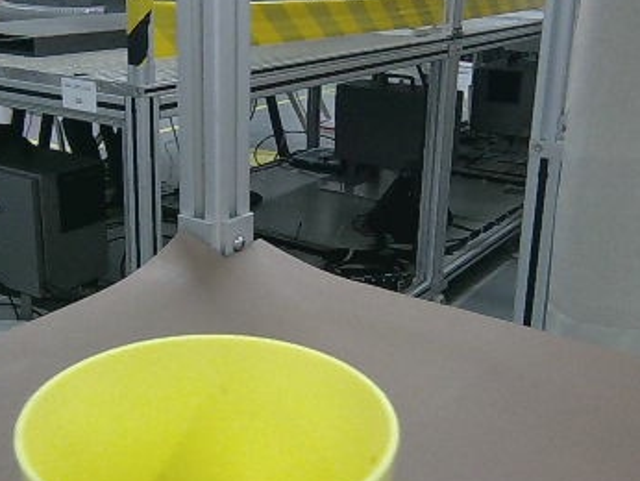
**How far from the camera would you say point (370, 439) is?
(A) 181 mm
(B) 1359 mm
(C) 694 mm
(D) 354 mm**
A

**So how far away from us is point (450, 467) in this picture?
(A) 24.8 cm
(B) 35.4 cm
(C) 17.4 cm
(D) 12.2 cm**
B

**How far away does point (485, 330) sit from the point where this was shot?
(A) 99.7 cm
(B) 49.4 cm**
B

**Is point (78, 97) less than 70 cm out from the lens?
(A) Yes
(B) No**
B

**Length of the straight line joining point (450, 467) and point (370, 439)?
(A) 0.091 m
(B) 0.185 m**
B

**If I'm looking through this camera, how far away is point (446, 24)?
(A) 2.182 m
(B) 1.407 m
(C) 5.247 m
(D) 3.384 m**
A

